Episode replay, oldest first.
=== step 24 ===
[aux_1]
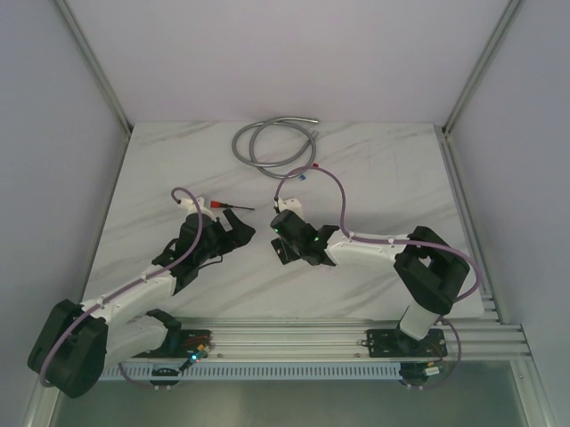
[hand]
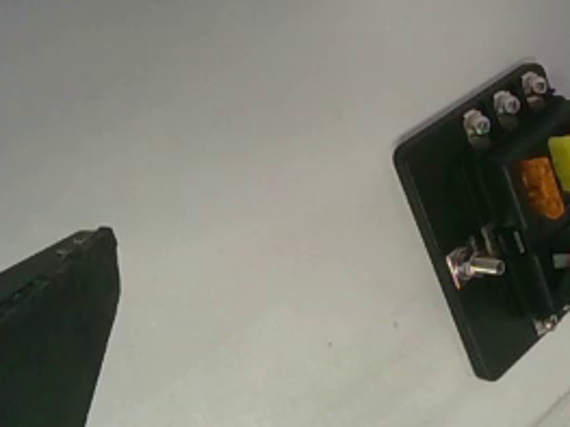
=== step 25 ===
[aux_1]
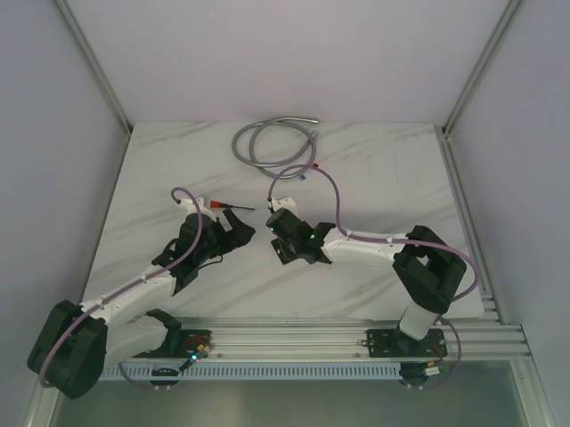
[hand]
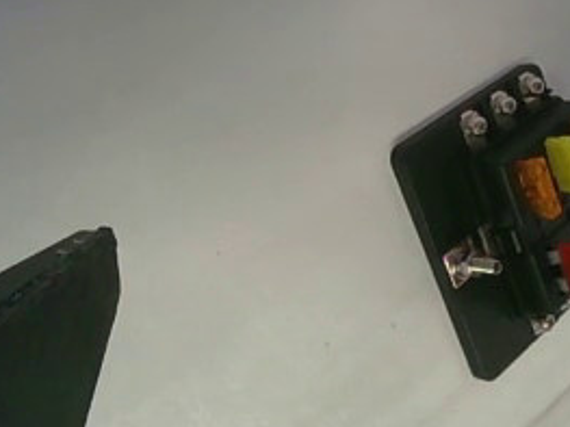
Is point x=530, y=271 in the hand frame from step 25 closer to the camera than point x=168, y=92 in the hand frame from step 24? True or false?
False
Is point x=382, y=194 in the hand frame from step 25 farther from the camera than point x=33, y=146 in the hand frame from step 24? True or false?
True
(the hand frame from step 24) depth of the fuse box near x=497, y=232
265 mm
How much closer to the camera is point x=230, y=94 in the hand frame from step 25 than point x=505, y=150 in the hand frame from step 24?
37 mm
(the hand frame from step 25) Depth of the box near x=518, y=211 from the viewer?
254 mm
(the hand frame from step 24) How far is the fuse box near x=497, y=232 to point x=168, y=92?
115 mm
